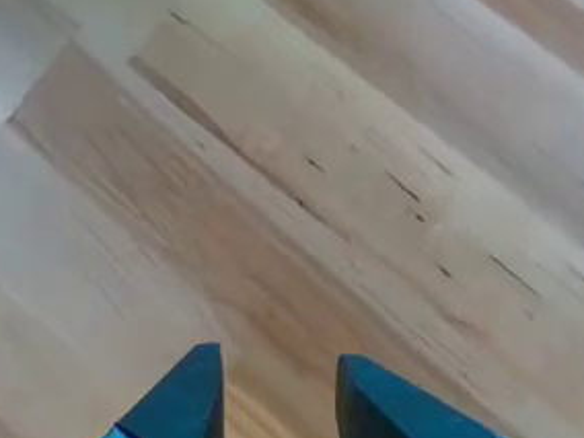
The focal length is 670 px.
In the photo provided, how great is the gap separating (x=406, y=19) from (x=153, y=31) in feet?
0.284

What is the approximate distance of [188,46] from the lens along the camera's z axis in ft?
0.769

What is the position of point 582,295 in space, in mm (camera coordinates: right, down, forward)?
(91, 24, 217)

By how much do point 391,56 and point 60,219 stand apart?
0.413ft

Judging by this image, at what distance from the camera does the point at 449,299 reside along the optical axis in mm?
219

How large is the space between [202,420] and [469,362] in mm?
156

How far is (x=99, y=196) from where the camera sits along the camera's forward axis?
0.228m

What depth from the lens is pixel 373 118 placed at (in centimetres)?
22.8

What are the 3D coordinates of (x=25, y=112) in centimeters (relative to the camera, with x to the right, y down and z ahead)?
(-9.5, -3.8, 23.4)

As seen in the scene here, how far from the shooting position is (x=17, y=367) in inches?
8.71

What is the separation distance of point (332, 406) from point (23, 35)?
0.170 metres

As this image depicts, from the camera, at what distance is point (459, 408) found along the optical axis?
8.43 inches

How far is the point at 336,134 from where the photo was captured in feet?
0.748

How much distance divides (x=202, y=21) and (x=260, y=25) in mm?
20

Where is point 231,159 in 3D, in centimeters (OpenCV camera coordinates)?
(-2.1, -2.0, 22.8)

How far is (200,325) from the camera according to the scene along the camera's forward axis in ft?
0.725

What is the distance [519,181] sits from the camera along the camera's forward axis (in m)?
0.223
